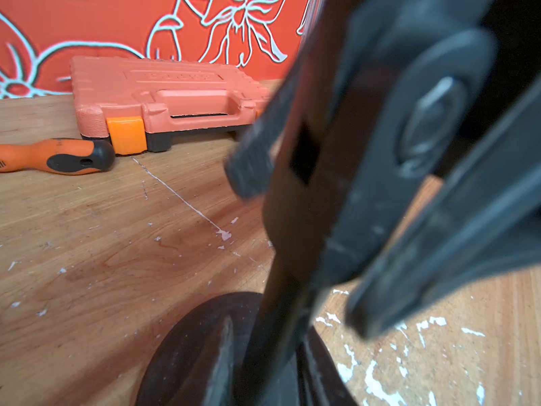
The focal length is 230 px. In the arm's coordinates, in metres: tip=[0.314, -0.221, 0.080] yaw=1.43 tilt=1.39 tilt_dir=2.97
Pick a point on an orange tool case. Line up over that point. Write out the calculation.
Orange tool case: at (141, 100)
Where the gripper would land: (245, 382)
Error right in the picture ≈ -0.141 m
Error up in the picture ≈ 0.225 m
Picture right, in the arm's axes = (cos(yaw), sin(yaw)) = (cos(1.43), sin(1.43)) = (0.140, 0.990)
Picture up, in the arm's axes = (-sin(yaw), cos(yaw)) = (-0.990, 0.140)
Move = error right × picture right + error up × picture up = -0.141 × (0.140, 0.990) + 0.225 × (-0.990, 0.140) = (-0.242, -0.108) m
Target = tip + move = (0.314, -0.221) + (-0.242, -0.108) = (0.072, -0.329) m
Length of the move = √((-0.242)² + (-0.108)²) = 0.265 m
Lined up to begin with (within 0.02 m)? 0.265 ≥ 0.02, so no
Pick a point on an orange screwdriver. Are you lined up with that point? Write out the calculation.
Orange screwdriver: at (57, 155)
Where the gripper would land: (245, 382)
Error right in the picture ≈ -0.191 m
Error up in the picture ≈ 0.148 m
Picture right, in the arm's axes = (cos(yaw), sin(yaw)) = (cos(1.43), sin(1.43)) = (0.140, 0.990)
Picture up, in the arm's axes = (-sin(yaw), cos(yaw)) = (-0.990, 0.140)
Move = error right × picture right + error up × picture up = -0.191 × (0.140, 0.990) + 0.148 × (-0.990, 0.140) = (-0.173, -0.168) m
Target = tip + move = (0.314, -0.221) + (-0.173, -0.168) = (0.141, -0.389) m
Length of the move = √((-0.173)² + (-0.168)²) = 0.241 m
Lined up (within 0.02 m)? 0.241 ≥ 0.02, so no
